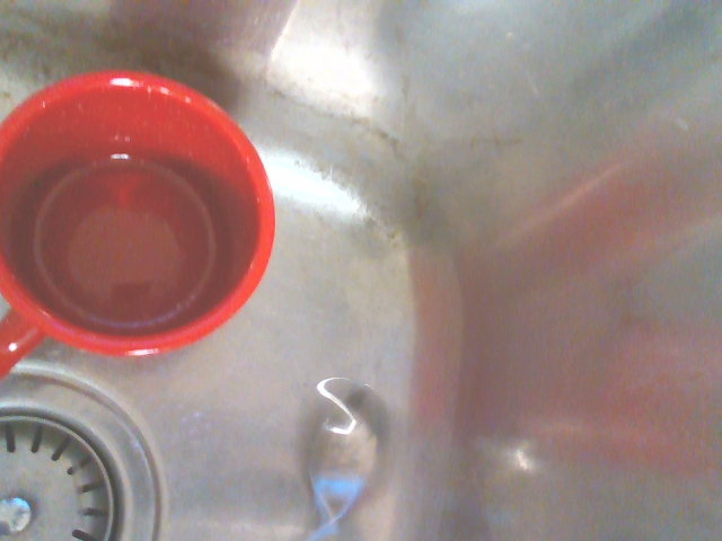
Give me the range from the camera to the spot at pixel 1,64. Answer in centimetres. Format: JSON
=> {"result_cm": 25.0}
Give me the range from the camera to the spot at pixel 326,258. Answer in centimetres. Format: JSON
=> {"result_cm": 30.2}
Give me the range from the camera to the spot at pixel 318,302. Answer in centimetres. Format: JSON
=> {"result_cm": 29.9}
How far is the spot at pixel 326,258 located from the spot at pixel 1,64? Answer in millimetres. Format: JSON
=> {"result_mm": 144}
